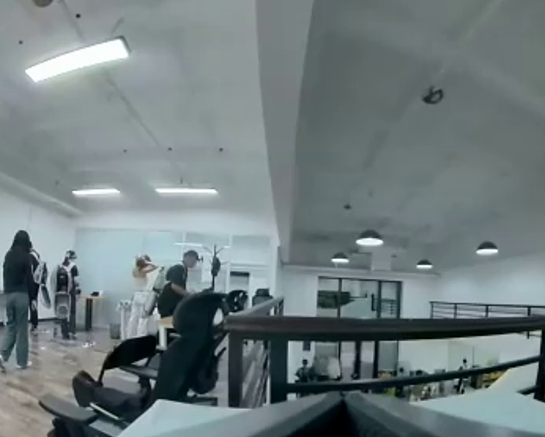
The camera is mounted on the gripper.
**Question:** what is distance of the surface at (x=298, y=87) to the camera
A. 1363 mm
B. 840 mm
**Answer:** A.

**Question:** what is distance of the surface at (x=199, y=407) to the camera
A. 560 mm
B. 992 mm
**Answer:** A.

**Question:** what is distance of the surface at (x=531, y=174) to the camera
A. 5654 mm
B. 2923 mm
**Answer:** B.

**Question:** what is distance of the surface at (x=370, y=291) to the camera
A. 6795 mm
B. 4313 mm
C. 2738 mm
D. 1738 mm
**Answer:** A.

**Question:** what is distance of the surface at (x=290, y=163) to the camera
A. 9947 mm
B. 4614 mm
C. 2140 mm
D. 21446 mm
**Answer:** C.

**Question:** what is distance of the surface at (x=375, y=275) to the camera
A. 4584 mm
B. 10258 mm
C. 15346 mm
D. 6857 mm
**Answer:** D.

